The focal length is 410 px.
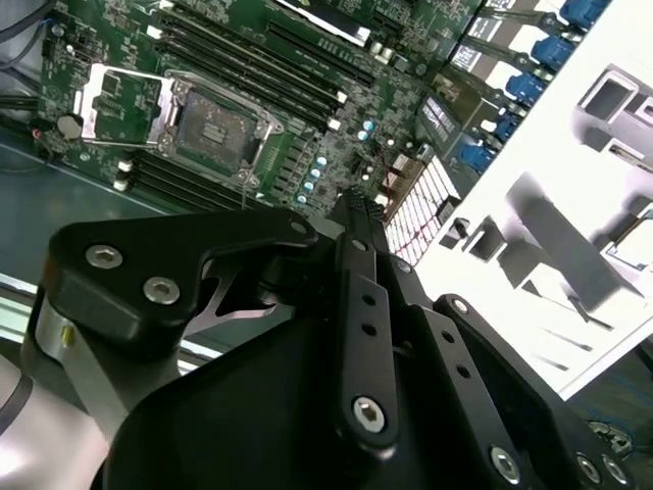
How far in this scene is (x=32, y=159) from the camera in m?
0.353

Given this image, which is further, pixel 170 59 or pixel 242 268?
pixel 170 59

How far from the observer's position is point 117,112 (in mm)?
339

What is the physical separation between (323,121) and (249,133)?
6.4 cm

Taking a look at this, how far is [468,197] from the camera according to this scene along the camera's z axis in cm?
20.6

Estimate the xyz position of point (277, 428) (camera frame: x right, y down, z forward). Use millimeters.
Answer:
(-7, 29, 62)

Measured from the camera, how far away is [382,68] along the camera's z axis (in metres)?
0.313

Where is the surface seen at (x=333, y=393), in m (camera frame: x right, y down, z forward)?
(0.001, 0.024, 0.064)

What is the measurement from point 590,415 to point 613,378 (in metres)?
0.269

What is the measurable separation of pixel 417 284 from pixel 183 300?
7.2 cm

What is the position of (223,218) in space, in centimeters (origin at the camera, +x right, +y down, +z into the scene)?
(-2.5, -0.6, 10.2)

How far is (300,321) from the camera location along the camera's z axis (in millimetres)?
88

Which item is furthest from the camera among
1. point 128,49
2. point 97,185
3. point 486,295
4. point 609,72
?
point 486,295

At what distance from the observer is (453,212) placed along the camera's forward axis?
0.695 ft

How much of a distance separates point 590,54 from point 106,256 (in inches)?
7.75

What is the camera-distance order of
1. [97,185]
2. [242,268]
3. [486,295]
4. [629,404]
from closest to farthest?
[242,268] < [97,185] < [486,295] < [629,404]

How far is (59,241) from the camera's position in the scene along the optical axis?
0.234 feet

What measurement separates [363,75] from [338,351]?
0.285 m

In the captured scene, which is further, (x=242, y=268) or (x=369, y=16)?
(x=369, y=16)

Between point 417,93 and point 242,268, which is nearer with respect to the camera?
point 242,268

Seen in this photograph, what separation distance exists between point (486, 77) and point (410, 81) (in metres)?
0.060

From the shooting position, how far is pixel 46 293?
0.234ft

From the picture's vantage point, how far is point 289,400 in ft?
0.222
